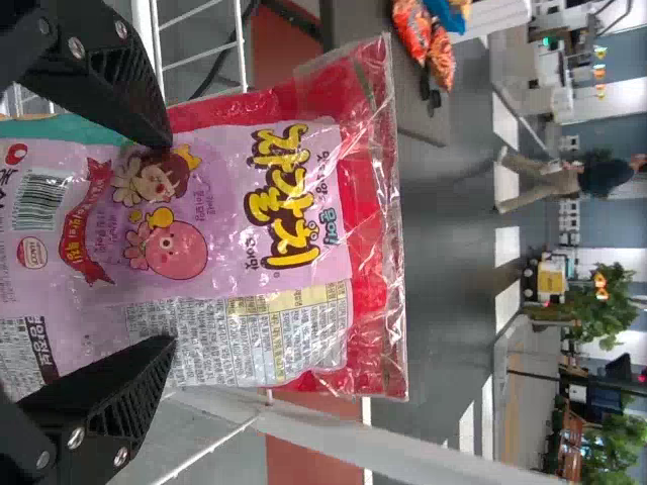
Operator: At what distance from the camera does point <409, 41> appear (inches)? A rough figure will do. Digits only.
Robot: 42
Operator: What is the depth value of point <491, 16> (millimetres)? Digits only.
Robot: 2011
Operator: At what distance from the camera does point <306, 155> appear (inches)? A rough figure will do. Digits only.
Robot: 7
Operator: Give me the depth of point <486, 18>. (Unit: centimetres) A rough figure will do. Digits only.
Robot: 202
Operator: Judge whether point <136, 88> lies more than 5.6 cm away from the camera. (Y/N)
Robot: Y
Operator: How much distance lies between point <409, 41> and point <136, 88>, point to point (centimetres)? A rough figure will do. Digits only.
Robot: 109
